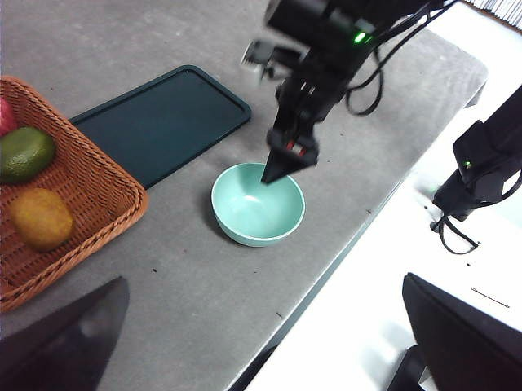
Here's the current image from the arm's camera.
Q1. which way to nudge the arm for the green fruit, left or right
A1. left

Q2. which way to nudge the arm for the basket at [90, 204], left or right
A2. left

Q3. which way to nudge the arm for the bowl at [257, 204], left or right
A3. left

Q4. Project the fingertip-to-basket vector onto the approach axis: how long is it? (Unit: centimeters)
A4. 32.7

